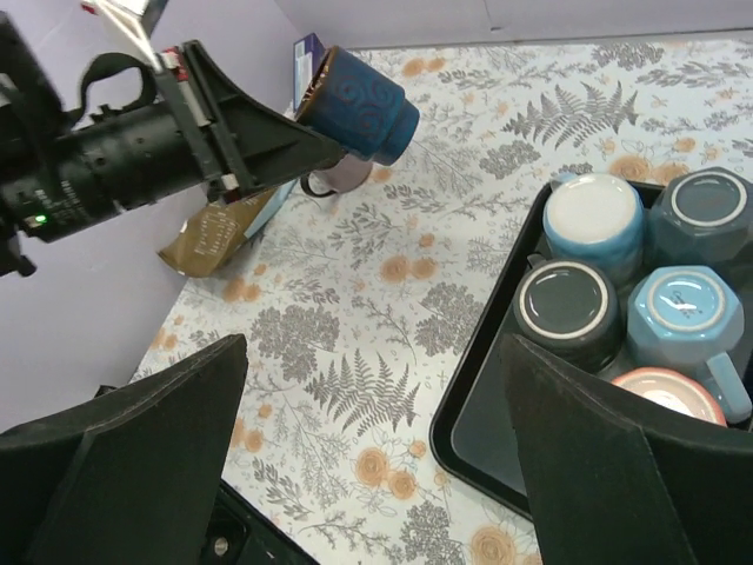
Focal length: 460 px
The dark blue mug seen at (351,105) is positioned to the gripper's left.
Moving straight along its axis, the tool tip reaches the level of the pale blue mug seen at (594,208) after 23 centimeters.
Straight-line range from the fingertips to the tray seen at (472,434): 36 centimeters.
The off-center distance of the pale blue mug seen at (594,208) from the gripper centerline is 19 centimeters to the right.
